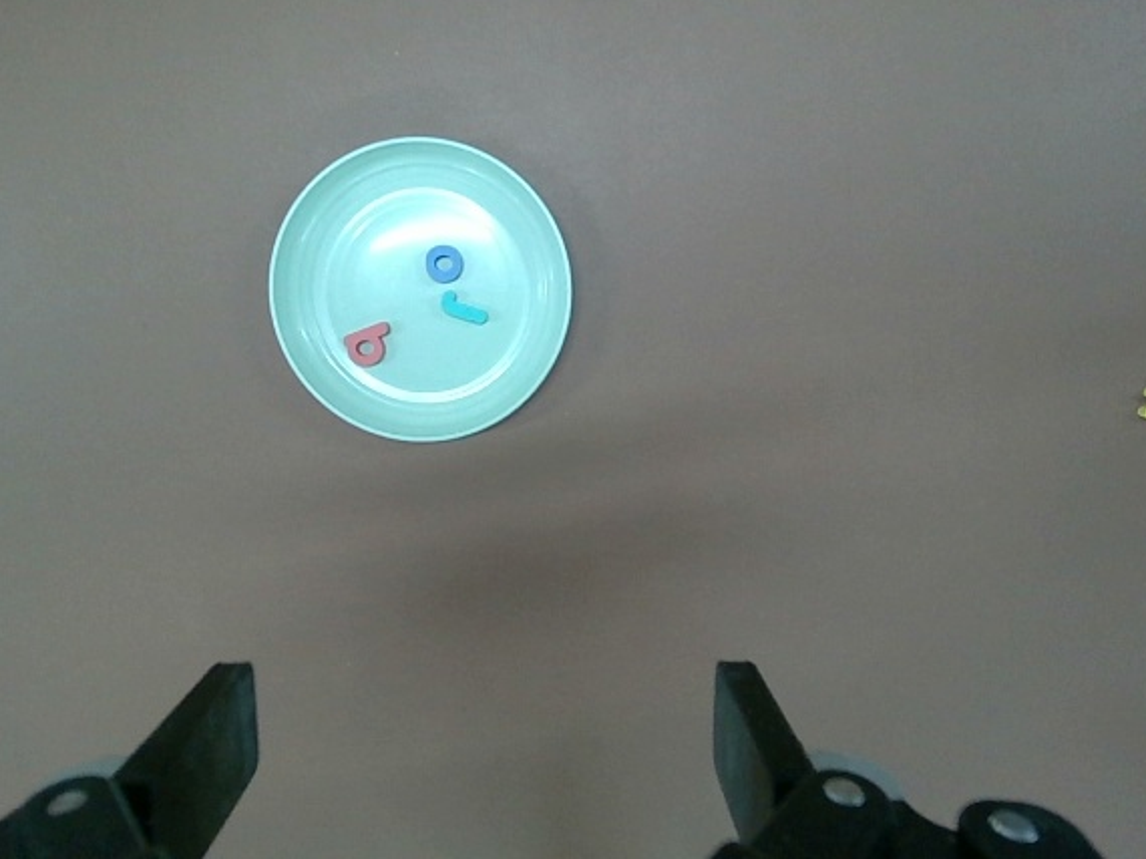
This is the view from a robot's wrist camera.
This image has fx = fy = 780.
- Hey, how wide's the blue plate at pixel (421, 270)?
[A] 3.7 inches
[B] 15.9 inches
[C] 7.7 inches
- C
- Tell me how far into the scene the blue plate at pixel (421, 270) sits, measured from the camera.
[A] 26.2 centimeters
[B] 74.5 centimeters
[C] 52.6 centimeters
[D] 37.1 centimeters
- C
